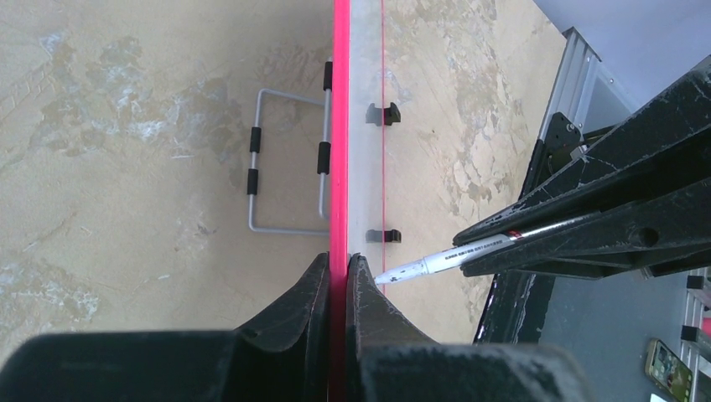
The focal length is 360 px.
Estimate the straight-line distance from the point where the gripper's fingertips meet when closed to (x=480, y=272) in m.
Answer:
0.08

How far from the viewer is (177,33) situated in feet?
1.17

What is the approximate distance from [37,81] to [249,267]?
240mm

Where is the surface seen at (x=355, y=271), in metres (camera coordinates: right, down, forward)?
(-0.002, 0.023, 0.120)

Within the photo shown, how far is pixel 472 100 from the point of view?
543 millimetres

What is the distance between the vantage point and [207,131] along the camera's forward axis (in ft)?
1.18

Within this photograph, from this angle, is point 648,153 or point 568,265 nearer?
point 648,153

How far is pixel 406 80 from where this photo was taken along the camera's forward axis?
1.599 ft

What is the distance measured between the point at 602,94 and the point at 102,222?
0.84m

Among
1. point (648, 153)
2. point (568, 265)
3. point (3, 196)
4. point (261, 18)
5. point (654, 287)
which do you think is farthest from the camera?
point (654, 287)

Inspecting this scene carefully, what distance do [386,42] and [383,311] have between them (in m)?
0.46

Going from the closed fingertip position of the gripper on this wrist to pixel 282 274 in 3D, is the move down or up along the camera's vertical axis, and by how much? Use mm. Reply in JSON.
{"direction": "down", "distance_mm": 49}

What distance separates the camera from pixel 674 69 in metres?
0.68

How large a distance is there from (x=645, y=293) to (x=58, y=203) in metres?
0.91

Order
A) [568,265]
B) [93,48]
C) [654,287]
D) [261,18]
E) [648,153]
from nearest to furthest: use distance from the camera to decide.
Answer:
[648,153], [568,265], [93,48], [261,18], [654,287]

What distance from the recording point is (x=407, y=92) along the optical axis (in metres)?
0.49

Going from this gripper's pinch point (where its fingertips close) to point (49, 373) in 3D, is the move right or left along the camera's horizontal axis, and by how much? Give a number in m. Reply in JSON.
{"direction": "left", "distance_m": 0.019}

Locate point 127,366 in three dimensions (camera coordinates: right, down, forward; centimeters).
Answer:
(-2.1, 1.4, 3.1)

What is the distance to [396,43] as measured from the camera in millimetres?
488

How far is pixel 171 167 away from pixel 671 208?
0.36m

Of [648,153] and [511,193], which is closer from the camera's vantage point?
[648,153]

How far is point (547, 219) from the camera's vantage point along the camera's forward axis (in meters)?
0.17

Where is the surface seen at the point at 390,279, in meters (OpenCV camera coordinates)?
(0.016, 0.041, 0.195)

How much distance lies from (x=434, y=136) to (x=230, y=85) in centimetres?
27.1

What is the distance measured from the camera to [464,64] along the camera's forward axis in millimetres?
545

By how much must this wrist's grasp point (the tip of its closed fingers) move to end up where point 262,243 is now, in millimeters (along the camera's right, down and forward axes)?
(-94, 16, 223)

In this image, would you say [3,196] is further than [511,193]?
No
